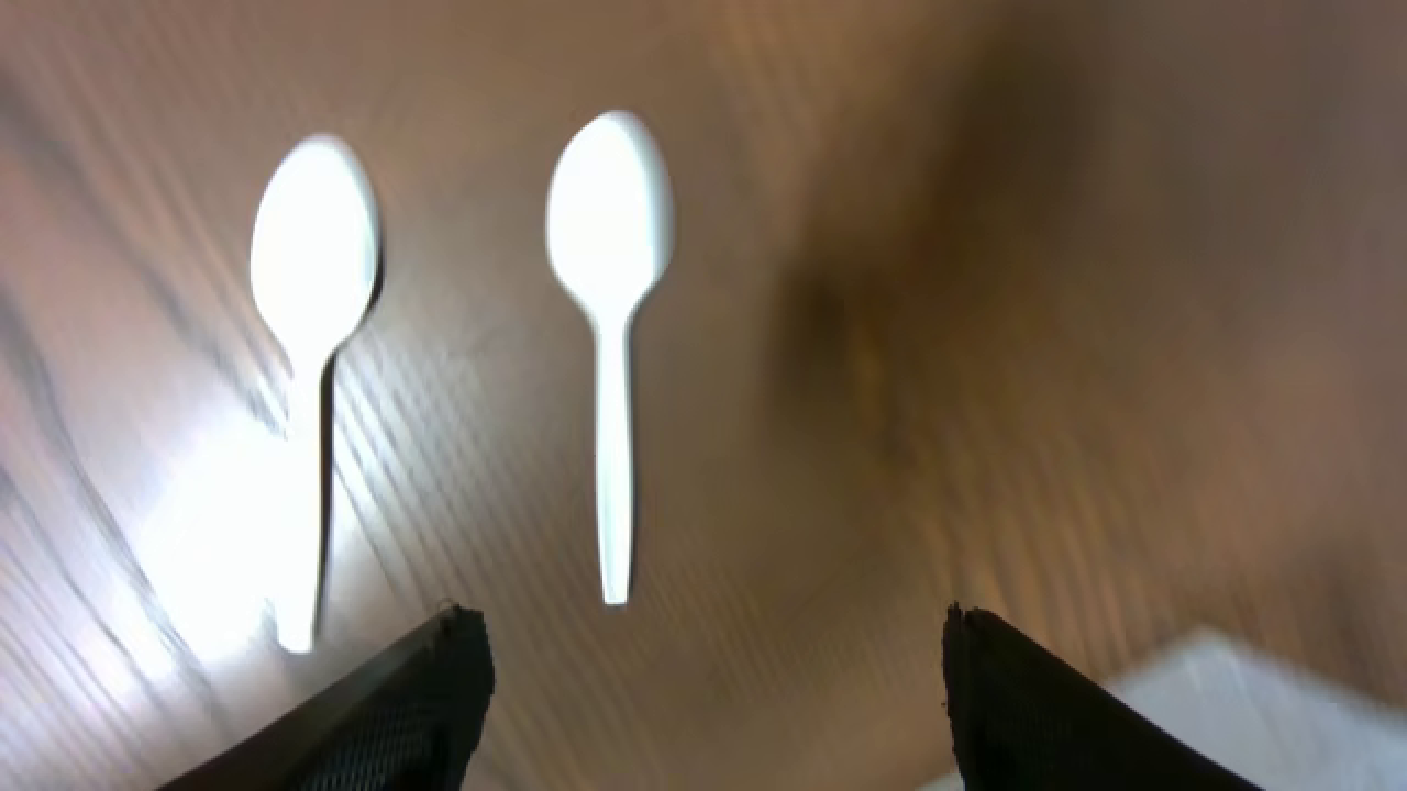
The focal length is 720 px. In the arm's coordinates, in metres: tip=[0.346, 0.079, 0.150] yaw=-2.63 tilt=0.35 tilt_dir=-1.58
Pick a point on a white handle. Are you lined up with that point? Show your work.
White handle: pixel (612, 337)
Where the gripper would land: (624, 421)
Error right in the picture ≈ -0.004 m
Error up in the picture ≈ 0.030 m
Picture right, in the arm's axes = (cos(yaw), sin(yaw)) = (cos(-2.63), sin(-2.63)) = (-0.872, -0.490)
Picture up, in the arm's axes = (-sin(yaw), cos(yaw)) = (0.490, -0.872)
Move = error right × picture right + error up × picture up = -0.004 × (-0.872, -0.490) + 0.030 × (0.490, -0.872) = (0.018, -0.024) m
New position = tip + move = (0.346, 0.079) + (0.018, -0.024) = (0.364, 0.055) m
Distance to move = √(0.018² + (-0.024)²) = 0.030 m
Lined up (within 0.02 m)? 0.030 ≥ 0.02, so no
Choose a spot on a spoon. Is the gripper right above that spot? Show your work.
Spoon: pixel (607, 194)
Where the gripper would land: (624, 421)
Error right in the picture ≈ -0.006 m
Error up in the picture ≈ 0.078 m
Picture right, in the arm's axes = (cos(yaw), sin(yaw)) = (cos(-2.63), sin(-2.63)) = (-0.872, -0.490)
Picture up, in the arm's axes = (-sin(yaw), cos(yaw)) = (0.490, -0.872)
Move = error right × picture right + error up × picture up = -0.006 × (-0.872, -0.490) + 0.078 × (0.490, -0.872) = (0.043, -0.065) m
New position = tip + move = (0.346, 0.079) + (0.043, -0.065) = (0.389, 0.014) m
Distance to move = √(0.043² + (-0.065)²) = 0.078 m
Lined up (within 0.02 m)? 0.078 ≥ 0.02, so no
